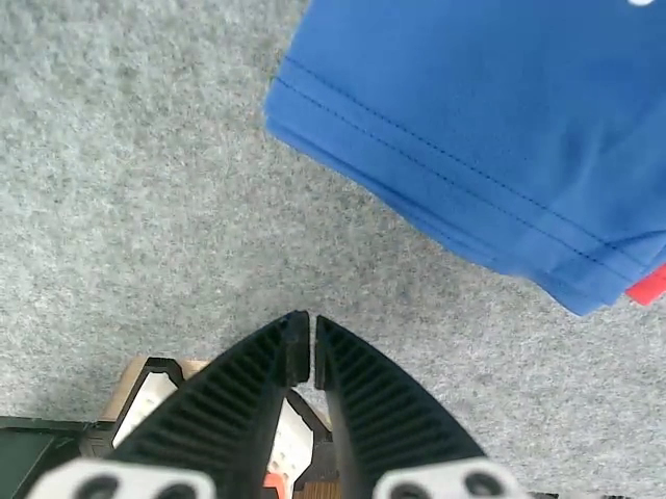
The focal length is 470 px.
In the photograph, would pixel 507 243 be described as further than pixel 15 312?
No

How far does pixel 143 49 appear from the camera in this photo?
17.7cm

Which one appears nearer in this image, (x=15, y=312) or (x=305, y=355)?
(x=305, y=355)

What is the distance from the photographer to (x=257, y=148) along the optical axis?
0.633 feet

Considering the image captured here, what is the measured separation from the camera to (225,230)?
0.693 feet

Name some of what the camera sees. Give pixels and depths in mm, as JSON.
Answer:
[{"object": "blue shirt", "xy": [490, 126], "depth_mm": 136}]

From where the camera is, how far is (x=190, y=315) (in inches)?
9.22

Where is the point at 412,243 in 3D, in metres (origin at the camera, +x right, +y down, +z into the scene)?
(0.031, -0.003, 0.210)

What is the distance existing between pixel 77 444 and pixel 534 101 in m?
0.302

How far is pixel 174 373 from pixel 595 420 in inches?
9.04

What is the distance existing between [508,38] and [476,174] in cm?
3.7

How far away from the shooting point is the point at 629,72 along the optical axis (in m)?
0.134

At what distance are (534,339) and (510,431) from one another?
6.5 cm

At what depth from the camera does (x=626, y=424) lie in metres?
0.257

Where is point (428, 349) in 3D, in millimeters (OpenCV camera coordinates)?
(43, 51, 238)

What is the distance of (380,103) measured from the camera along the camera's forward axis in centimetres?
13.6

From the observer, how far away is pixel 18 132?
0.195 meters
